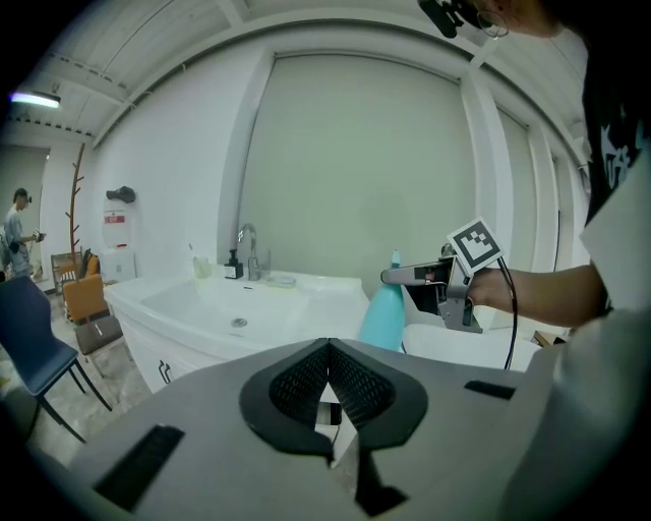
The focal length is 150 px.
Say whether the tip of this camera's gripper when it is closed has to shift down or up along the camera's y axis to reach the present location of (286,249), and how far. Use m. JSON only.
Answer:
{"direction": "up", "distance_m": 0.113}

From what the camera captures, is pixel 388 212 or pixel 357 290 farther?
pixel 388 212

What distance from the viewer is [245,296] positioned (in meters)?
0.618

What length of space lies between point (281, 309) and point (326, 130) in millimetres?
1004

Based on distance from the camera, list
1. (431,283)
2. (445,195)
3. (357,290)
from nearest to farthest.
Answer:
(431,283), (357,290), (445,195)

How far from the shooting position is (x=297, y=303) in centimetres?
58.4

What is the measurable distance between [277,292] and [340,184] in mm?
648

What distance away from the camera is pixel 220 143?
25.05 inches

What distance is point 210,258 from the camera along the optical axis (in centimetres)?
72.1

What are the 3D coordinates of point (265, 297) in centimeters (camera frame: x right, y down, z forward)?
(-25.5, 15.8, 61.6)

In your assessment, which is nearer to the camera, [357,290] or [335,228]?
[357,290]

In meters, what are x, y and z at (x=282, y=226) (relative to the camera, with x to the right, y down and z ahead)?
(-0.248, -0.192, 0.839)

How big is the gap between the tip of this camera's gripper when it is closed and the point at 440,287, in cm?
21.6

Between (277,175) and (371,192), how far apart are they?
0.551 meters

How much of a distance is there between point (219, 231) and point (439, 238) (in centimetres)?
126.9

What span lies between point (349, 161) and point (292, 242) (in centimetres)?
56.8

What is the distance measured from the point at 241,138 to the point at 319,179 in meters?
0.560

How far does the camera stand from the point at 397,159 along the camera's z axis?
2.497 ft

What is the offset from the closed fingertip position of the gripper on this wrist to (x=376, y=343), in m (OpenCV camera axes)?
(0.084, 0.097, 0.141)

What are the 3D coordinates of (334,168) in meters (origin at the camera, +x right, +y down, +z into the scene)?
(0.045, -0.517, 0.786)

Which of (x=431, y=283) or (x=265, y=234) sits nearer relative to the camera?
(x=431, y=283)

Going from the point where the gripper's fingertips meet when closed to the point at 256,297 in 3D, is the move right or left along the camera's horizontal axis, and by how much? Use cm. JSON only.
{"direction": "left", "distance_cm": 30.6}

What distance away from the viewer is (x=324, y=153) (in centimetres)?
77.6

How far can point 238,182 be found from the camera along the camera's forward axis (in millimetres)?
795

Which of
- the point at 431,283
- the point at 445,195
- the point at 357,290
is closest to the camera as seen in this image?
the point at 431,283

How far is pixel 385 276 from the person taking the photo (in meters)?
0.271

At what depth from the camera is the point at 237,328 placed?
49.8 cm
